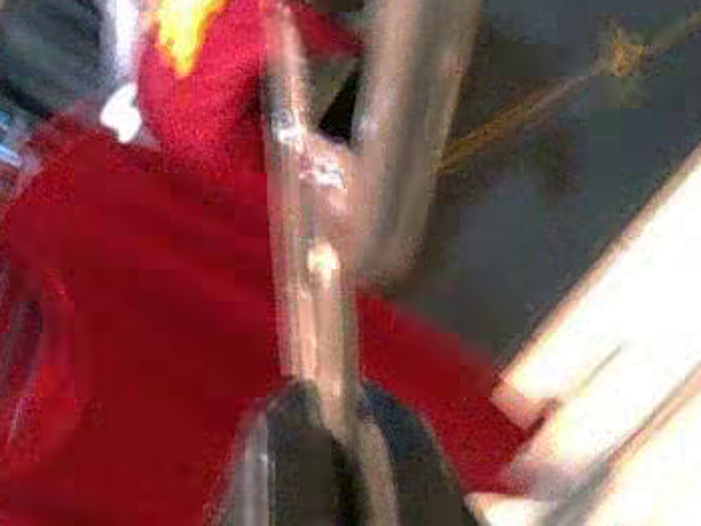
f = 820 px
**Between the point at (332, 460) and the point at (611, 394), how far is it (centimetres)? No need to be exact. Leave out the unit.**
110

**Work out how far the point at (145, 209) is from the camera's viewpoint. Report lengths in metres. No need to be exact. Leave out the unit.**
0.74

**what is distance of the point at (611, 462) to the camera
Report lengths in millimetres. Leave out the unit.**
1058

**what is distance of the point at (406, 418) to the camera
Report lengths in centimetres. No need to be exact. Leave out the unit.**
9

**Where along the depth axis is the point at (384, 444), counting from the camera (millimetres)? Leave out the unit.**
85

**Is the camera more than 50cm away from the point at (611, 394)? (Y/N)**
Y.

